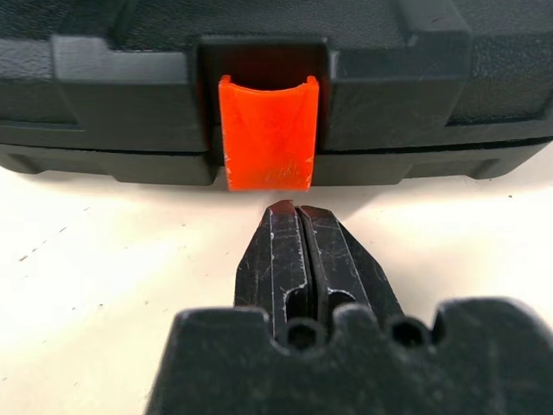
Operator: Please report the distance between the lens and the spot at (531, 134).
Robot: around 0.102 metres
Operator: How far does the spot at (53, 207) sit from the spot at (531, 134)?
Robot: around 0.172 metres
Operator: Between the spot at (275, 168) and the spot at (97, 209), which is further from where the shot was taken?
Robot: the spot at (97, 209)
